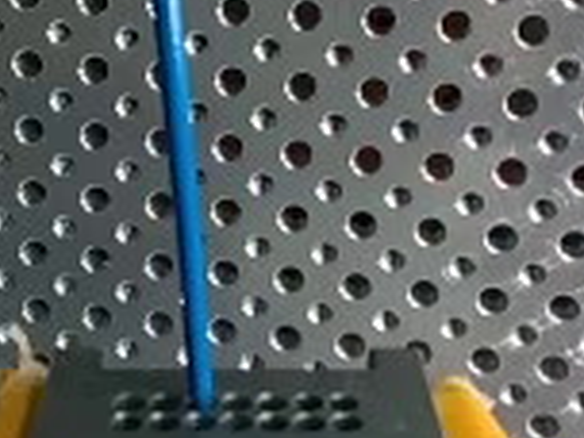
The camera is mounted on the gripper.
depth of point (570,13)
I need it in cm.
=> 31.1 centimetres
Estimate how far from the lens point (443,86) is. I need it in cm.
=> 32.7 centimetres
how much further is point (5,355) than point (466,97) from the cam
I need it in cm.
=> 4.9 centimetres
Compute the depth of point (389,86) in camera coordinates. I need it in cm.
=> 32.4 centimetres
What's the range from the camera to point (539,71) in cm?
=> 31.8 centimetres
